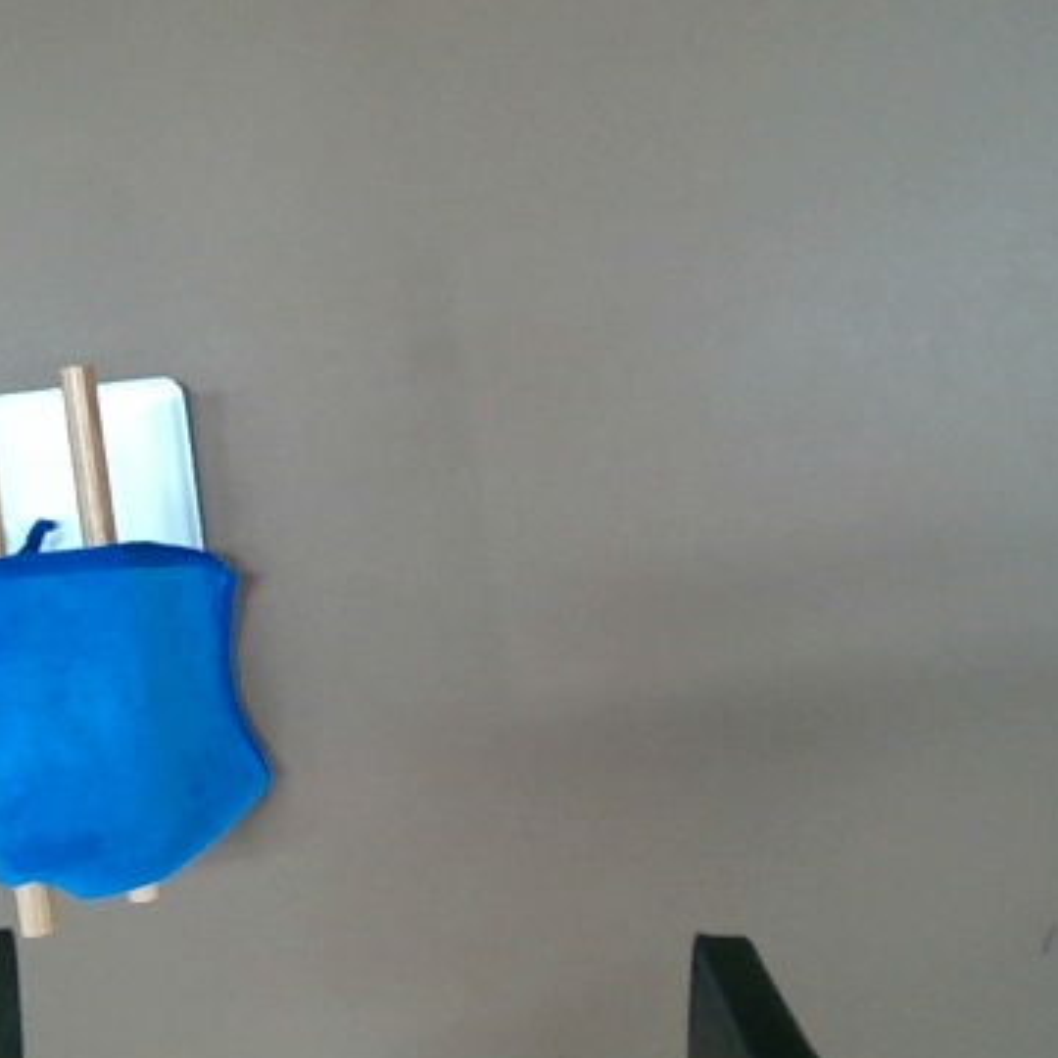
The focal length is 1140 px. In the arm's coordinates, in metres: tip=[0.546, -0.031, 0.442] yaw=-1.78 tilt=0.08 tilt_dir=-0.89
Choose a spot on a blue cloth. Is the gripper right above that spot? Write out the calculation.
Blue cloth: pixel (119, 759)
Spot straight below the gripper: (369, 667)
Gap right in the image: about -0.110 m
Gap up in the image: about -0.026 m
Image right, in the arm's axes = (cos(yaw), sin(yaw)) = (cos(-1.78), sin(-1.78)) = (-0.208, -0.978)
Image up, in the arm's axes = (-sin(yaw), cos(yaw)) = (0.978, -0.208)
Move = gap right * image right + gap up * image up = -0.110 * (-0.208, -0.978) + (-0.026) * (0.978, -0.208) = (-0.003, 0.113) m
Goal = tip + move = (0.546, -0.031) + (-0.003, 0.113) = (0.543, 0.082) m
Distance to move = sqrt((-0.003)^2 + 0.113^2) = 0.113 m
Lined up (within 0.02 m)? 0.113 >= 0.02, so no
